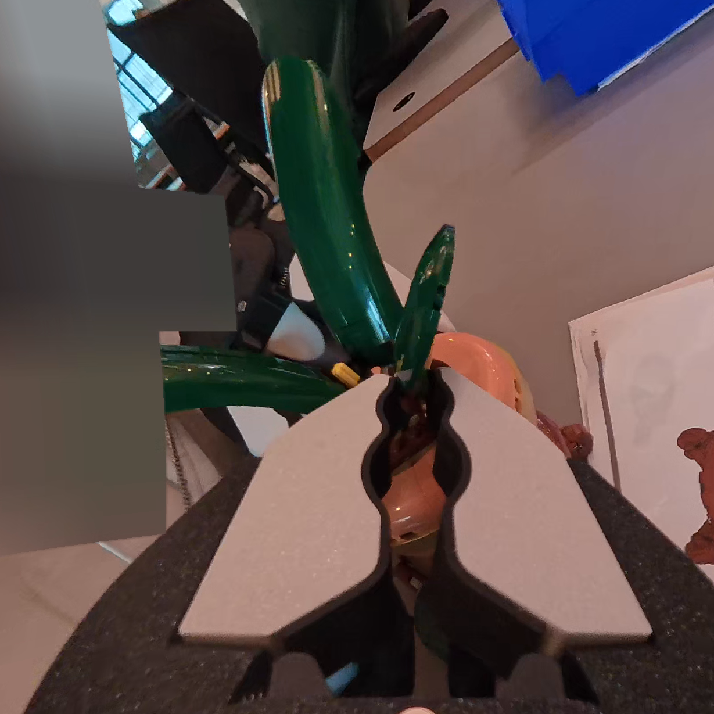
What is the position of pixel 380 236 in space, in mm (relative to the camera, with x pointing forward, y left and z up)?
(467, -27, 111)

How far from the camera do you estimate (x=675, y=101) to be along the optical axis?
286 millimetres

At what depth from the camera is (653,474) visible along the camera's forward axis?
0.500 feet

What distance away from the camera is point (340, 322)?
0.14 metres

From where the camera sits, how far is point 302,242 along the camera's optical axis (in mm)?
144

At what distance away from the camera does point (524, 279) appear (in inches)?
10.92

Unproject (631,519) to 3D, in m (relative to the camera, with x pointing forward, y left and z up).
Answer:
(0.072, -0.047, -0.028)

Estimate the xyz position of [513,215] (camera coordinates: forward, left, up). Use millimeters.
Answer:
(330, -112, 97)

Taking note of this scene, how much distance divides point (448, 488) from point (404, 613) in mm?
115

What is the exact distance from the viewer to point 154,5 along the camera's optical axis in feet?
18.59

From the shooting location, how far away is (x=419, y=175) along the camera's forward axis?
1.631 ft

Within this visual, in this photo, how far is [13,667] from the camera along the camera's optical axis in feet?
0.63

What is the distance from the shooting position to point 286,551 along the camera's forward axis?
0.07 meters
